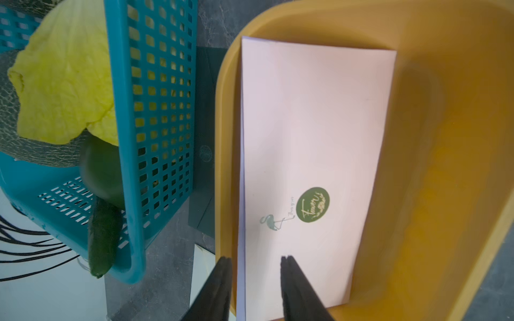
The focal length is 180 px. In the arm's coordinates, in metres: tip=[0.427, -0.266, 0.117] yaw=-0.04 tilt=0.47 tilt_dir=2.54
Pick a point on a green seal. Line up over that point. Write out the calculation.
Green seal: pixel (313, 202)
Going straight down, the gripper lands at: (279, 217)
Error right in the image ≈ 0.023 m
Error up in the image ≈ 0.007 m
Image right, in the arm's axes = (cos(yaw), sin(yaw)) = (cos(-0.04), sin(-0.04)) = (0.999, -0.040)
Image up, in the arm's axes = (-sin(yaw), cos(yaw)) = (0.040, 0.999)
Move = error right × image right + error up × image up = 0.023 × (0.999, -0.040) + 0.007 × (0.040, 0.999) = (0.023, 0.006) m
New position = tip + move = (0.427, -0.266) + (0.023, 0.006) = (0.450, -0.260) m
Length of the move = √(0.023² + 0.006²) = 0.024 m
Already lined up (within 0.02 m)? 0.024 ≥ 0.02, so no
